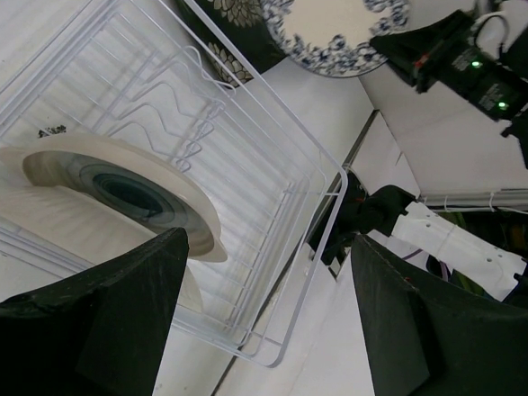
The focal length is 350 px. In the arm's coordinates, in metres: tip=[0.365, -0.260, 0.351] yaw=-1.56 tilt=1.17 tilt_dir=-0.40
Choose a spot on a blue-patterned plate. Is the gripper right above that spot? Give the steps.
Blue-patterned plate: at (322, 22)
Spot straight below the gripper: (134, 238)
Gap right in the image ≈ 0.262 m
Gap up in the image ≈ 0.310 m
Image right, in the arm's axes = (cos(yaw), sin(yaw)) = (cos(-1.56), sin(-1.56)) = (0.011, -1.000)
Image up, in the arm's axes = (-sin(yaw), cos(yaw)) = (1.000, 0.011)
Move = gap right × image right + gap up × image up = 0.262 × (0.011, -1.000) + 0.310 × (1.000, 0.011) = (0.313, -0.259) m
Target = tip + move = (0.365, -0.260) + (0.313, -0.259) = (0.678, -0.519) m
Distance to move = √(0.313² + (-0.259)²) = 0.406 m
Lined up (within 0.02 m)? 0.406 ≥ 0.02, so no
